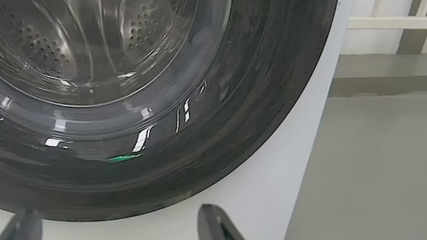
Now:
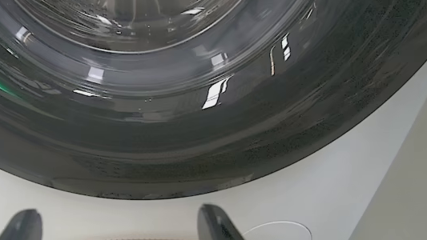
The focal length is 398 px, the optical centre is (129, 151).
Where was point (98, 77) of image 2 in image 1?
[62, 126]
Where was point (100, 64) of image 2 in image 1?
[63, 116]
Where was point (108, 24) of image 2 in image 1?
[67, 85]
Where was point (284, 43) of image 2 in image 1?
[202, 89]
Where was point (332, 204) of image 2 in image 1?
[262, 216]
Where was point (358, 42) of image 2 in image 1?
[252, 88]
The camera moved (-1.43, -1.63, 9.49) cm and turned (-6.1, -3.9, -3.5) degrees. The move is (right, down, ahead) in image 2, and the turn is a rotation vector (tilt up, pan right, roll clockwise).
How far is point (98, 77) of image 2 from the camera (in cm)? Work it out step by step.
Match in image 1: (62, 126)
Lens distortion: small
With the camera's turn undone = (62, 126) rotated by (6.1, 3.9, 3.5) degrees = (92, 80)
Disparity in x = 92 − 98 = -6 px, too small to triangulate
Estimated depth ≈ 36.5 cm
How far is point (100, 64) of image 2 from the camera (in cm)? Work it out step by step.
Match in image 1: (63, 116)
Lens distortion: small
With the camera's turn undone = (63, 116) rotated by (6.1, 3.9, 3.5) degrees = (93, 70)
Disparity in x = 93 − 100 = -7 px, too small to triangulate
Estimated depth ≈ 36.7 cm
